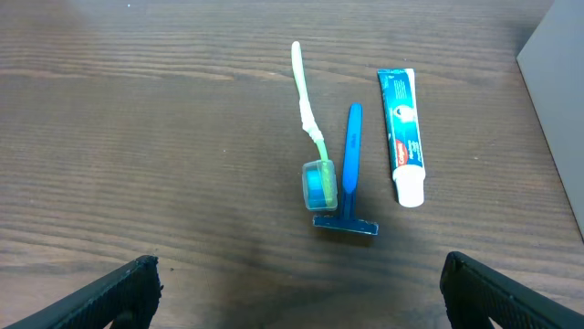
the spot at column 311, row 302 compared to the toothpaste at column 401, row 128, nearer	the spot at column 311, row 302
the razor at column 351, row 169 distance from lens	0.217 m
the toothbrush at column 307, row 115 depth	0.257 m
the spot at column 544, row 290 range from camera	0.174 m
